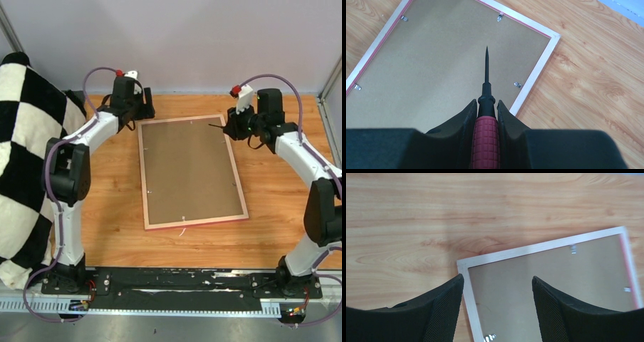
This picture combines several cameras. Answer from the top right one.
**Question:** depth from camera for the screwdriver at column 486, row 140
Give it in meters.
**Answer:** 0.103

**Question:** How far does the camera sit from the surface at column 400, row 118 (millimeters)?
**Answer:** 300

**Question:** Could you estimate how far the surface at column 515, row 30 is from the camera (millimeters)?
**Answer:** 308

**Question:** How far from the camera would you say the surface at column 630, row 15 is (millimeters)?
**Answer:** 306

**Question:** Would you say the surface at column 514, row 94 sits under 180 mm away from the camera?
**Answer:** No.

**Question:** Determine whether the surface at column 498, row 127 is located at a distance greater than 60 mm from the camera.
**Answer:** Yes.

